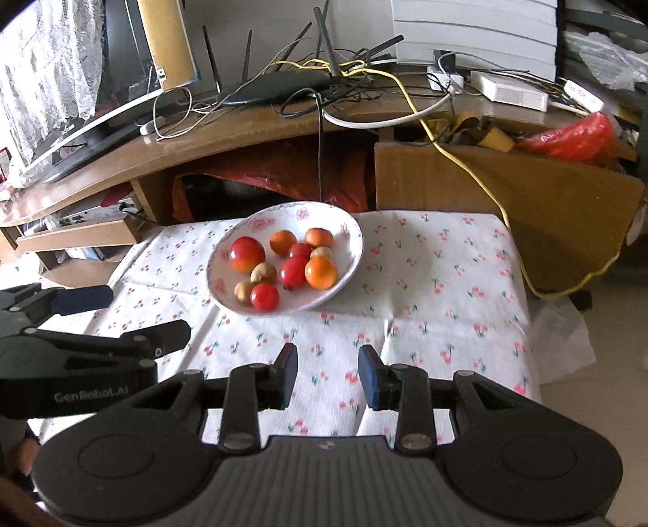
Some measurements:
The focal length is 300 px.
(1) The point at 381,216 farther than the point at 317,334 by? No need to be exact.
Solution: 4 in
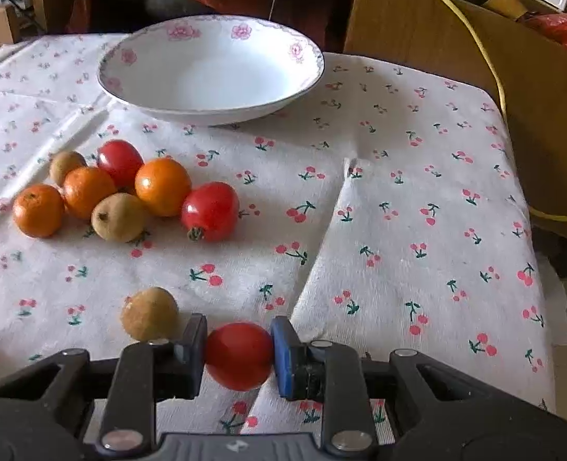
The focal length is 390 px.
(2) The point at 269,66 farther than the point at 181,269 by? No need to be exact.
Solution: 5 in
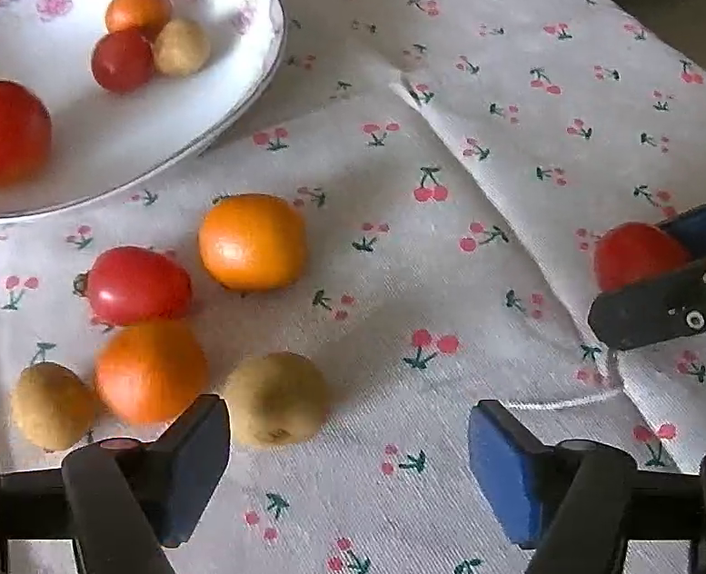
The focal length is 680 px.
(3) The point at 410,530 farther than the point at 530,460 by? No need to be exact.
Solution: 3 in
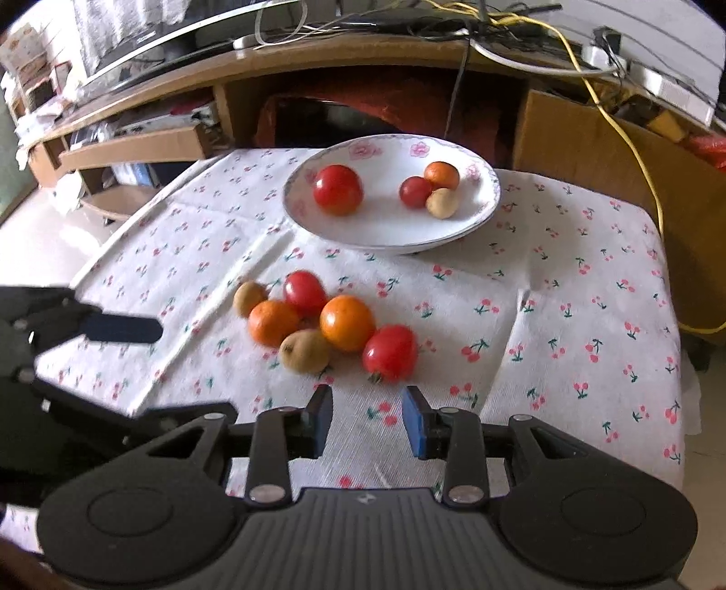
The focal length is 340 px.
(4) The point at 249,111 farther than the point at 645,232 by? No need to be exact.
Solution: 7 in
